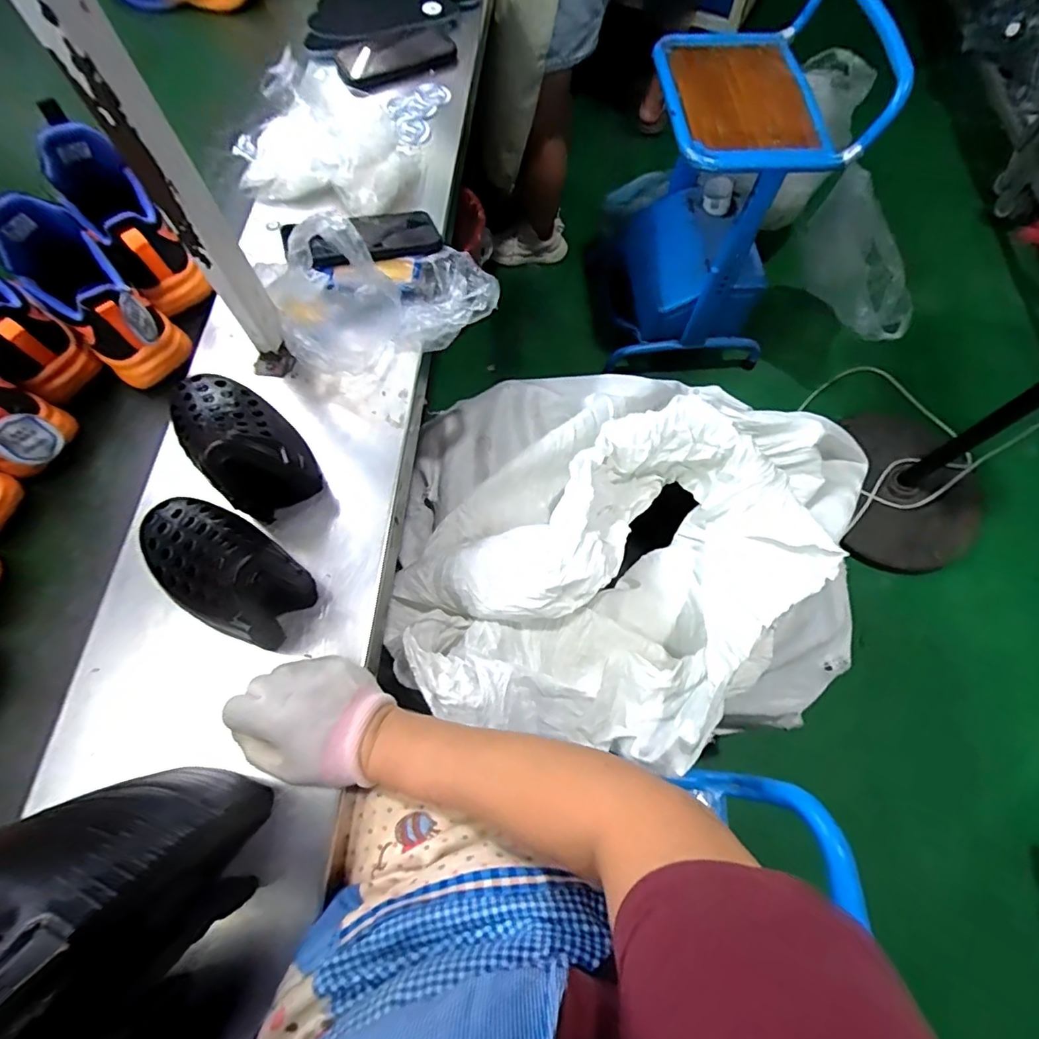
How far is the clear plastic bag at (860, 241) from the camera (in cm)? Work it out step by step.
Opposite edges: (836, 178), (899, 339)
Real size ~ 35.9 cm
Apparent size = sqrt((899 - 836)**2 + (339 - 178)**2) = 173 px
Focal length ~ 530 px
Distance = focal length * real size / apparent size = 530 * 35.9 / 173 = 110.0 cm
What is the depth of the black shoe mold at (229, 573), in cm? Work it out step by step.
Opposite edges: (142, 519), (285, 635)
Real size ~ 14.6 cm
Apparent size = sqrt((285 - 142)**2 + (635 - 519)**2) = 184 px
Distance = focal length * real size / apparent size = 530 * 14.6 / 184 = 42.1 cm
